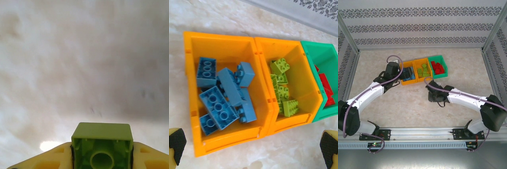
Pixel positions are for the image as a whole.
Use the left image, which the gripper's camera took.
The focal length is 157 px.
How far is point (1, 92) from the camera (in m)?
0.169
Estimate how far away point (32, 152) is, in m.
0.168
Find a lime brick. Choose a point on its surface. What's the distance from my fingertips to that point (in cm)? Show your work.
Where the fingertips would meet: at (102, 151), depth ≈ 9.3 cm
Lime brick: at (101, 142), depth ≈ 9.0 cm
Forward = object depth - fingertip depth = 9.0 - 9.3 = -0.3 cm
Right of the fingertips ≈ -0.1 cm
Down from the fingertips ≈ -0.6 cm
Straight-line distance = sqrt(forward^2 + right^2 + down^2) = sqrt((-0.3)^2 + (-0.1)^2 + (-0.6)^2) = 0.7 cm
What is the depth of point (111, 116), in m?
0.152
